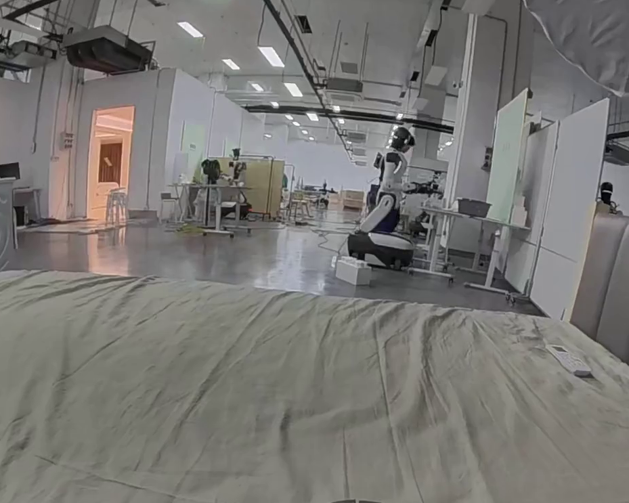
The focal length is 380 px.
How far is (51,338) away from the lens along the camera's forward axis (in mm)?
613

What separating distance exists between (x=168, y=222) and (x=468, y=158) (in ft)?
16.41

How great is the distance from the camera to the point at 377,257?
13.188ft

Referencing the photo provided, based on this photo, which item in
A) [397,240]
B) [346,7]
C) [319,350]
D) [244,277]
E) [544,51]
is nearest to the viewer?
[319,350]

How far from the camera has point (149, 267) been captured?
145.76 inches

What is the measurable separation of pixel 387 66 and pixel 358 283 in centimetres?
584.7

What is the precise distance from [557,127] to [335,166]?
178.95 inches

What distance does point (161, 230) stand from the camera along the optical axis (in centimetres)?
595.5

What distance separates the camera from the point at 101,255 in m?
4.18

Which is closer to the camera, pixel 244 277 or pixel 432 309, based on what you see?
pixel 432 309

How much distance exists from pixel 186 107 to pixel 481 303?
255.40 inches

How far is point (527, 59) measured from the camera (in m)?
5.25

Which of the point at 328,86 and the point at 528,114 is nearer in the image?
the point at 528,114

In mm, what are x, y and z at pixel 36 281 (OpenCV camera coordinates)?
(-856, 42, 1001)

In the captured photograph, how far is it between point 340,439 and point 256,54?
8173mm

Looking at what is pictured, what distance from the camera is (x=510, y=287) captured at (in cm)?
378.5

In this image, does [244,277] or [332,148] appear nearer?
[244,277]

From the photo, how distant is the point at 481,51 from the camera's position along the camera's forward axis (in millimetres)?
5368

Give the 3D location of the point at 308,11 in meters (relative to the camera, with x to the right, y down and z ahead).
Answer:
(-0.244, -4.758, 6.771)

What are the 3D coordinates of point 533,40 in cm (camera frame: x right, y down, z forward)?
(337.4, -371.6, 518.4)

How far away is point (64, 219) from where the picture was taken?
22.003ft

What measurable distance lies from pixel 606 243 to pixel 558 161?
259.6 centimetres

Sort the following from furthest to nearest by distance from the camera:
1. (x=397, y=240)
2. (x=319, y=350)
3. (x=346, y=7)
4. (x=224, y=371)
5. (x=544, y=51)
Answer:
(x=346, y=7), (x=544, y=51), (x=397, y=240), (x=319, y=350), (x=224, y=371)
